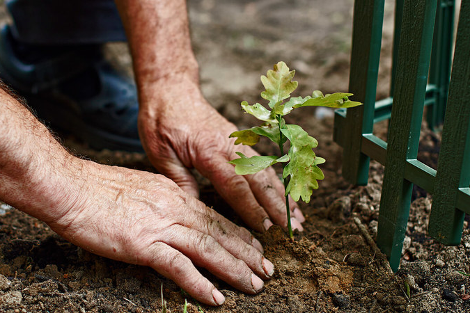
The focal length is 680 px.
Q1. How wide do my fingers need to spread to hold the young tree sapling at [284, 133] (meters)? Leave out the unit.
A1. 0.103

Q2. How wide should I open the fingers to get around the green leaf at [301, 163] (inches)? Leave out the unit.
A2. 1.2

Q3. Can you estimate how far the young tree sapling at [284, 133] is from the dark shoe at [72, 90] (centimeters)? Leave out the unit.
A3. 43.1

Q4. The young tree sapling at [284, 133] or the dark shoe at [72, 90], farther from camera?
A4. dark shoe

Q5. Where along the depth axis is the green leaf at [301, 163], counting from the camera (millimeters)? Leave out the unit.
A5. 513

